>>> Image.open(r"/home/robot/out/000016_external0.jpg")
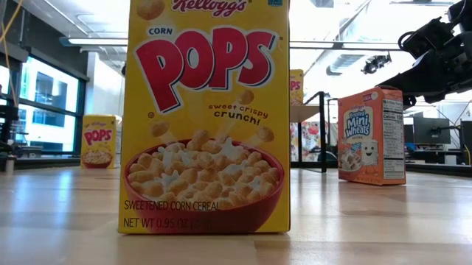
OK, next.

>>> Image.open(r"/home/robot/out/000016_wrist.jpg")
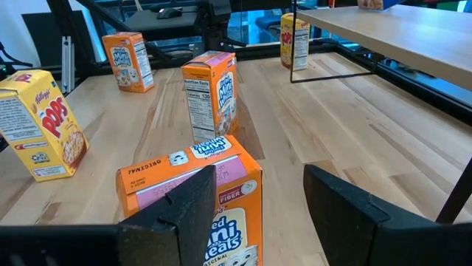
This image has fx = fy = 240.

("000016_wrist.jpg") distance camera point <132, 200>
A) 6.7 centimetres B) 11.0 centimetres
B)
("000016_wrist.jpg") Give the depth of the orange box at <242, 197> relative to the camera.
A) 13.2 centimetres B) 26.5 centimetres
A)
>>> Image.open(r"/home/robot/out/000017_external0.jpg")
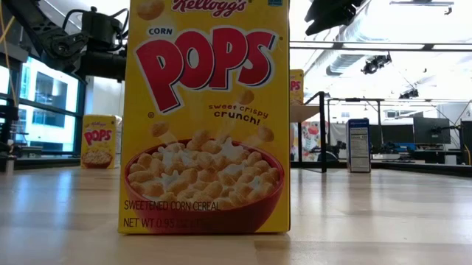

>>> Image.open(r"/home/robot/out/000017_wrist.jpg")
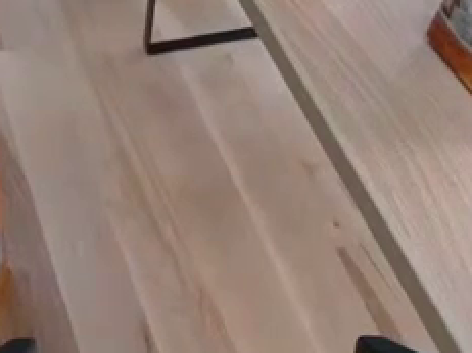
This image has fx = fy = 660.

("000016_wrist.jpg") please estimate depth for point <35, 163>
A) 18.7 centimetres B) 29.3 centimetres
B)
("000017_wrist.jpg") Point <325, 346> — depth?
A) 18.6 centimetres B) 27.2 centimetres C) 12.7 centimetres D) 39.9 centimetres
D)
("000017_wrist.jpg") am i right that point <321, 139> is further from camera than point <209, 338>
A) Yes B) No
B)
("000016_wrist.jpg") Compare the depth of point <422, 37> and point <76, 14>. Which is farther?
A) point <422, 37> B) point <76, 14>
B)
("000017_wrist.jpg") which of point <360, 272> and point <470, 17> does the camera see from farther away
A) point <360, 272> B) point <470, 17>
A)
